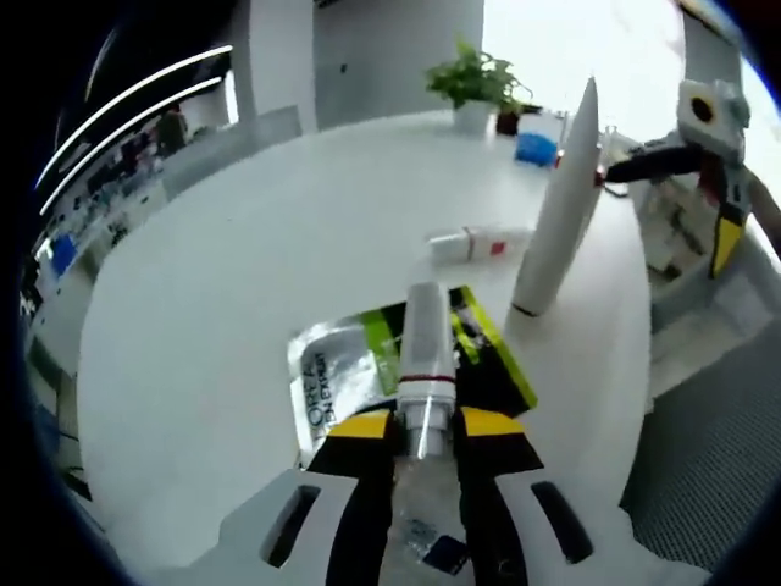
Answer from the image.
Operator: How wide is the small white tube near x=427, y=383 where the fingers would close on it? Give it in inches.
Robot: It's about 1.1 inches across.
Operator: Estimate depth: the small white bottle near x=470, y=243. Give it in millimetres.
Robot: Approximately 240 millimetres.
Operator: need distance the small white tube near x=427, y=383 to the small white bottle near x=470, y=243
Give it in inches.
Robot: approx 6.2 inches
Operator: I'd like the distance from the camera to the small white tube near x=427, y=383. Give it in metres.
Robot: Estimated at 0.122 metres.
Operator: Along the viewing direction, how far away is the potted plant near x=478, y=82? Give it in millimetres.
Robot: 623 millimetres.
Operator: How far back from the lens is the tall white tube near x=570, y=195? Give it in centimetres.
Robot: Its depth is about 10.2 centimetres.
